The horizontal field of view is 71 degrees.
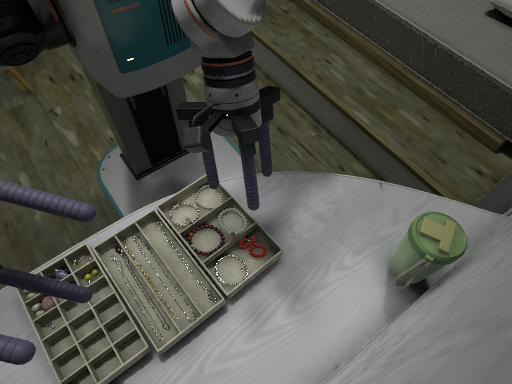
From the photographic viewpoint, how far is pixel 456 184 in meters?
1.41

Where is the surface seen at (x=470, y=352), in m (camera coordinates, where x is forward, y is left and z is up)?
(0.147, -0.087, -0.065)

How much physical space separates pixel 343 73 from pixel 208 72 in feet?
4.80

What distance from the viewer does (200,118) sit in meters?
0.48

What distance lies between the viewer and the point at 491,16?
1.56 m

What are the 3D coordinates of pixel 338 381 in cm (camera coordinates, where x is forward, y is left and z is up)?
(41.8, -9.5, -21.9)

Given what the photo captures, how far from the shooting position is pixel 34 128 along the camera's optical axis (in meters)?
1.75

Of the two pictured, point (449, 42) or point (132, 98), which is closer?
point (132, 98)

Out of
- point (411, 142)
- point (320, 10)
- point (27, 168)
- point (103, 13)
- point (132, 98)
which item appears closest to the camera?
point (103, 13)

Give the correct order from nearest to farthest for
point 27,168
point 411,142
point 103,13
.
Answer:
point 103,13 → point 411,142 → point 27,168

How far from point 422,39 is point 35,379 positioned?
5.570ft

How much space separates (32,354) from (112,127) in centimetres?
98.9

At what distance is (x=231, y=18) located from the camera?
1.193 ft

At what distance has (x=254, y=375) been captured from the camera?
1.752 ft

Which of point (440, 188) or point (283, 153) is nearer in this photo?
point (440, 188)

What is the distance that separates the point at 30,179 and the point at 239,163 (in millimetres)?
968

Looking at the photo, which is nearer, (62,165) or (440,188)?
(440,188)

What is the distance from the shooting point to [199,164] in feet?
4.42

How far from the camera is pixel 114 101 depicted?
1.01 m

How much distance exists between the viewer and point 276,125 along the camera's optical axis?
1.80 m

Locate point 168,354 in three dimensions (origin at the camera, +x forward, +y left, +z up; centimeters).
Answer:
(54.6, 13.2, -24.5)

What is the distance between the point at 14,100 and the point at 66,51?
422 millimetres

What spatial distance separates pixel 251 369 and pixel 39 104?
184.0cm
